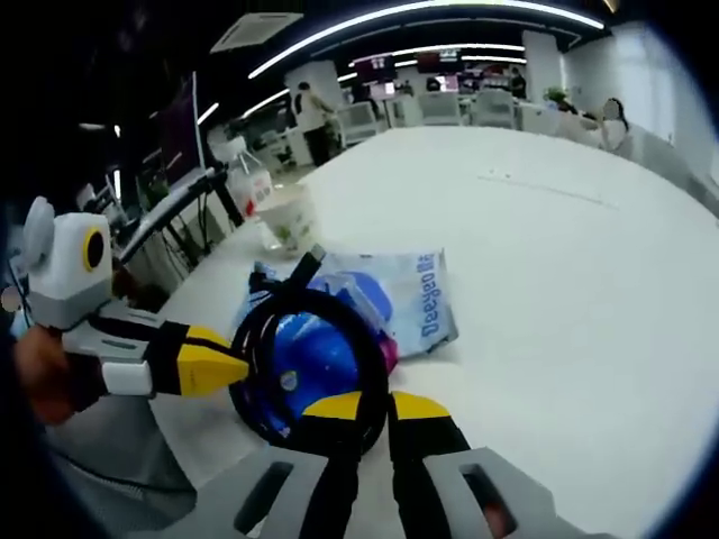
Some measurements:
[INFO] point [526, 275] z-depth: 20 centimetres
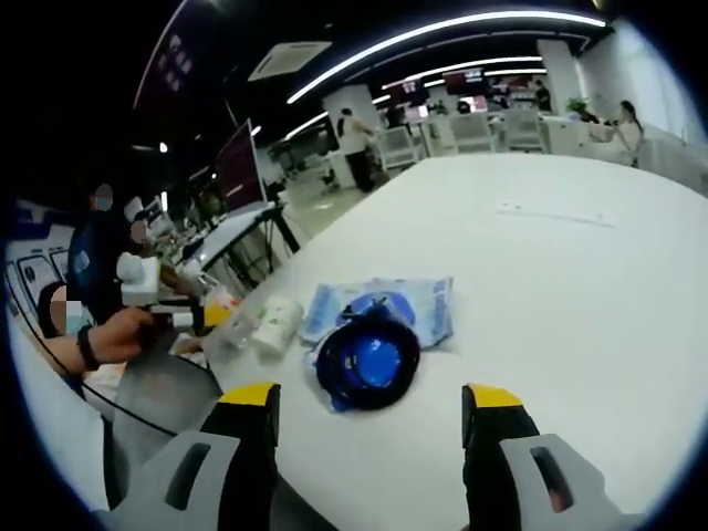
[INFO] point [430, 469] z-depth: 15 centimetres
